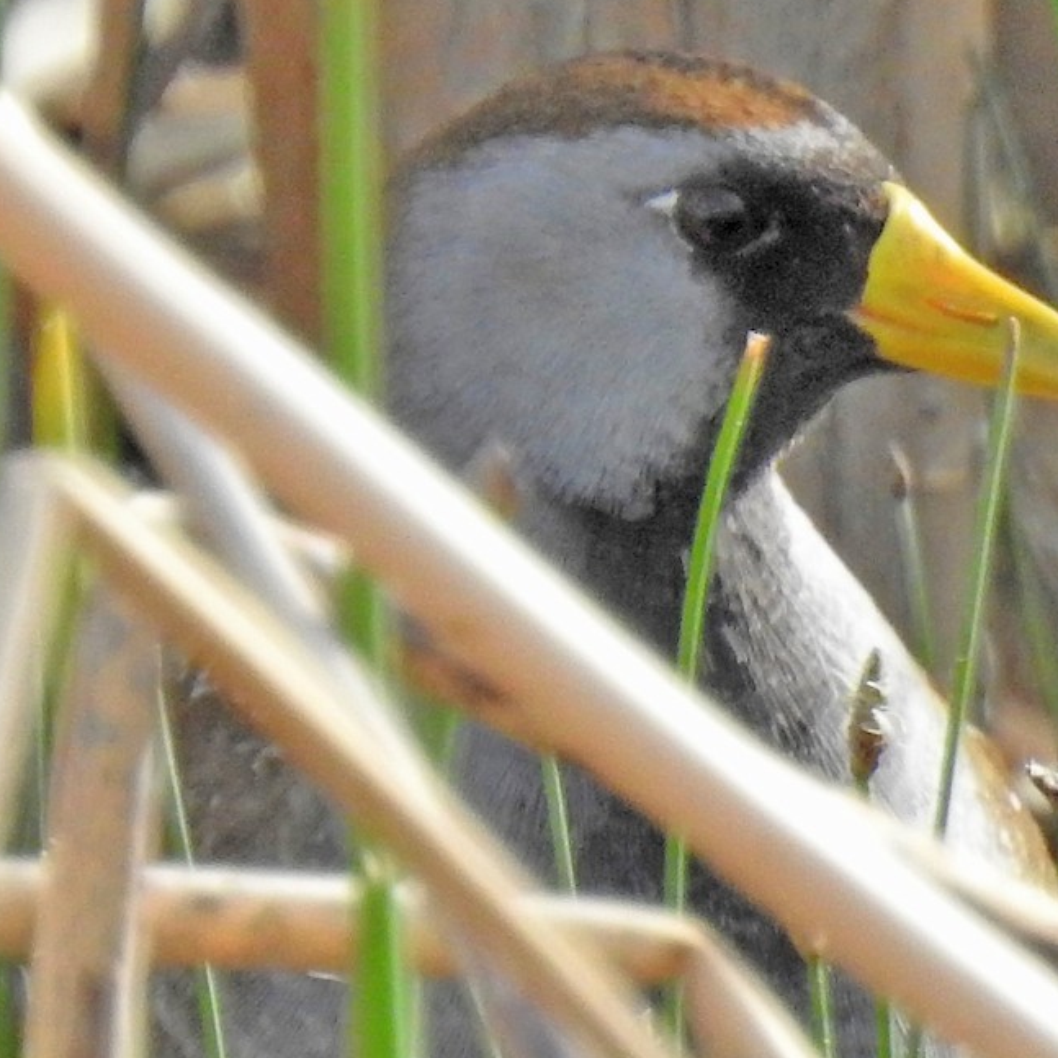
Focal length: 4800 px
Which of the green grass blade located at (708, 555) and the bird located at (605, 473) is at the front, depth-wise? The green grass blade
